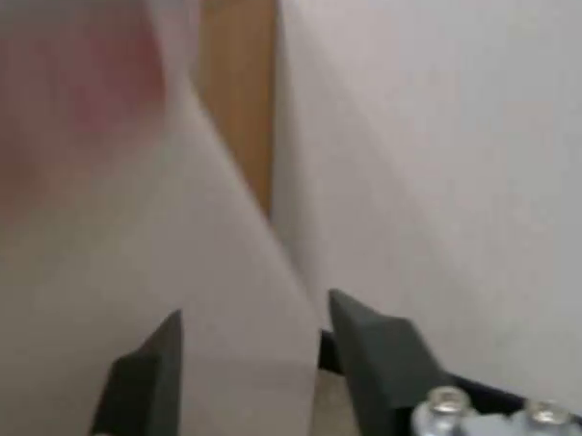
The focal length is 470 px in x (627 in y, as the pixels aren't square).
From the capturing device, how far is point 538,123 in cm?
57.1

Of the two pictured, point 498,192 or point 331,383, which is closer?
point 498,192

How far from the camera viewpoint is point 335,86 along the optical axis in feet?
2.081

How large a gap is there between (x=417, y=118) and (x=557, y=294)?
238 millimetres

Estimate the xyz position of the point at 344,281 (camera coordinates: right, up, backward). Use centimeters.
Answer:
(7.8, -7.3, -71.6)

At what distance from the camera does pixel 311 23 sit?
0.621 m

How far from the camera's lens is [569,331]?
24.77 inches

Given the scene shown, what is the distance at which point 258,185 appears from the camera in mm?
655

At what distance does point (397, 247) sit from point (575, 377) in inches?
10.05

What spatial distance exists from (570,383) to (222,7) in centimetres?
56.7

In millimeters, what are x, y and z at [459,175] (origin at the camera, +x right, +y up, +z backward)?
(206, 37, -616)

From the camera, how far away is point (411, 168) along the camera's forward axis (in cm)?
63.3

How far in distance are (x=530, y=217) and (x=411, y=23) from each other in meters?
0.226

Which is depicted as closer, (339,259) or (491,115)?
(491,115)

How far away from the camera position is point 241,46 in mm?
547

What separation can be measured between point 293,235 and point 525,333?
32.6 cm

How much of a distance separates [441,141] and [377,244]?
5.42 inches

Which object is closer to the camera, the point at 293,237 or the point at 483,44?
the point at 483,44

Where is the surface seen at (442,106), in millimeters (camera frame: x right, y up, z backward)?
(179, 99, -599)

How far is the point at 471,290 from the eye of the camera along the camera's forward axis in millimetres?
656

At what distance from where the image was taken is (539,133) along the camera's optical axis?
0.574 meters
